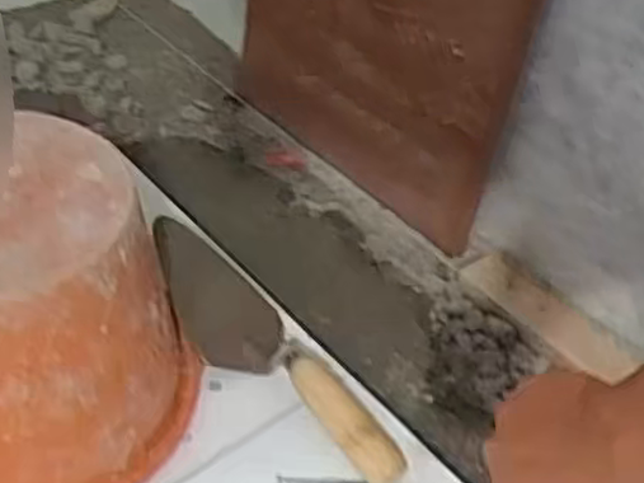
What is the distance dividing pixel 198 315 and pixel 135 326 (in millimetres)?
153

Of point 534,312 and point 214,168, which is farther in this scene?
point 214,168

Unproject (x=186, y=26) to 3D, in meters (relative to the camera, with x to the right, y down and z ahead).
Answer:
(-0.206, -0.327, 1.351)

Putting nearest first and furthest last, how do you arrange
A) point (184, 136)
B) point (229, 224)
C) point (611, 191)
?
point (611, 191), point (229, 224), point (184, 136)

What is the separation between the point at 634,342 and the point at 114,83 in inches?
28.68

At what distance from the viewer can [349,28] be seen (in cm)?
102.5

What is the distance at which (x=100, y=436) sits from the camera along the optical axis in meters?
0.648

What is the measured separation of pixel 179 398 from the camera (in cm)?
73.6

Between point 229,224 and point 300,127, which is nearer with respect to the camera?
point 229,224

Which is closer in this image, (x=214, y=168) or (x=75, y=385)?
(x=75, y=385)

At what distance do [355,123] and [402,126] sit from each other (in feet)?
0.247

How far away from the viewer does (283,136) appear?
3.775ft

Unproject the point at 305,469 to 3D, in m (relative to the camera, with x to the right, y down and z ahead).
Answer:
(-0.013, 0.178, 0.715)

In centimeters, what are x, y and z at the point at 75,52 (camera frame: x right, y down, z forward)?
(-34.6, -26.5, 125.3)

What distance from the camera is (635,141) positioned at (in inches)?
32.50

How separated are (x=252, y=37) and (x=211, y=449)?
0.634m

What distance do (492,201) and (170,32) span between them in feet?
1.910

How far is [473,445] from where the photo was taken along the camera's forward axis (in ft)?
2.674

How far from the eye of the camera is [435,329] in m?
0.920

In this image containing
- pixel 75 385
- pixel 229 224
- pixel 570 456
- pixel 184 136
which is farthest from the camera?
pixel 184 136

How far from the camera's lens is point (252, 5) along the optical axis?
115.5 cm

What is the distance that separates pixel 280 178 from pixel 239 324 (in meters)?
0.313

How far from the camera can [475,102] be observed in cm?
94.9
